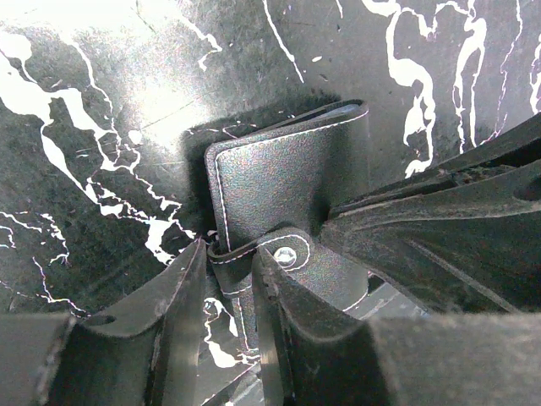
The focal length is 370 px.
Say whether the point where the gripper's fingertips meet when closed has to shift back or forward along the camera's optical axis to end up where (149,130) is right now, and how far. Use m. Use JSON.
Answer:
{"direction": "back", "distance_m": 0.022}

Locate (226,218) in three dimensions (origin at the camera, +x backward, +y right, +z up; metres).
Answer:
(-0.138, -0.017, -0.006)

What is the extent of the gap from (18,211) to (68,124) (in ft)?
0.110

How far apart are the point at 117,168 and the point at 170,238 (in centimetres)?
3.7

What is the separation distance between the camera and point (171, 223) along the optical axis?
0.475ft

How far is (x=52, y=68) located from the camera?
0.342ft

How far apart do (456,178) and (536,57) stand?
0.163m

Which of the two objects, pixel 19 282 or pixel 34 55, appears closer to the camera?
pixel 34 55

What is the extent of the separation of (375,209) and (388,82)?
0.075 metres

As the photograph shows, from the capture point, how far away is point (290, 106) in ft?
0.504

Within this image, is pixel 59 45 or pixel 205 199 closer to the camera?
pixel 59 45

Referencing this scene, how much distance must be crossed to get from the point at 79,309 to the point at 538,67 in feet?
0.925

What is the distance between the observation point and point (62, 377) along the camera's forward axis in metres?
0.033

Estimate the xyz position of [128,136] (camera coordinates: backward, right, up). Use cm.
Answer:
(-12.3, -5.0, 2.3)

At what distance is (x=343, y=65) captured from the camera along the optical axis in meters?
0.160

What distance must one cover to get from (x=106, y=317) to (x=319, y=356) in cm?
4.6

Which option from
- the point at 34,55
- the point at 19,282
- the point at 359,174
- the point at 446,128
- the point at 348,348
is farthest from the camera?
the point at 446,128

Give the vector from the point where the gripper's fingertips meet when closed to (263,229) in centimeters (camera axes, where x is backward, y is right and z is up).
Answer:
(0.2, 1.5, 0.9)

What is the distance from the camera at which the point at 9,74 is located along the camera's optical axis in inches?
3.89

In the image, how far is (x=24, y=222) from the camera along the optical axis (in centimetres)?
11.5

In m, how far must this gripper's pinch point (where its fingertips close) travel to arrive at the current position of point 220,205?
0.022

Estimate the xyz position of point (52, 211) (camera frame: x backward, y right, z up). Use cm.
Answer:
(-11.9, -7.5, -0.3)

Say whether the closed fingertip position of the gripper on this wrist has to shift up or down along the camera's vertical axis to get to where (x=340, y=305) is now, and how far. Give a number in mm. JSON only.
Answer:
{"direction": "down", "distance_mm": 33}

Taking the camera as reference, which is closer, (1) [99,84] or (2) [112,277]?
(1) [99,84]

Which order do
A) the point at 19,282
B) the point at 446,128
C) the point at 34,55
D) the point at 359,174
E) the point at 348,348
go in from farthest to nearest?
the point at 446,128
the point at 359,174
the point at 19,282
the point at 34,55
the point at 348,348

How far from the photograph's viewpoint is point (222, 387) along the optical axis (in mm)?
200

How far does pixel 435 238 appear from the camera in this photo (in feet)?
0.408
